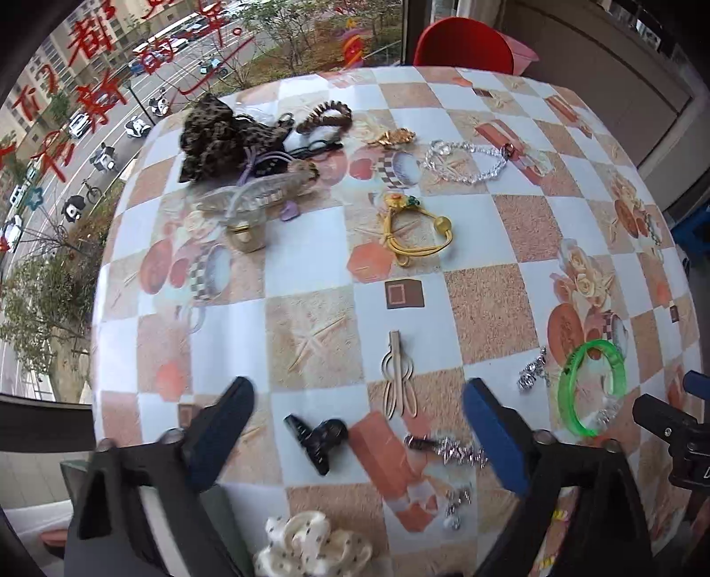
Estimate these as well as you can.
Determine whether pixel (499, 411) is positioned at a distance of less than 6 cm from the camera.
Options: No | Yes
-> No
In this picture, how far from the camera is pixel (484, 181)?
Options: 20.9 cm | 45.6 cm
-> 20.9 cm
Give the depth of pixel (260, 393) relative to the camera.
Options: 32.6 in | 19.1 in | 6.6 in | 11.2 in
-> 6.6 in
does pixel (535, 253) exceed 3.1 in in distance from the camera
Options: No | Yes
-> Yes
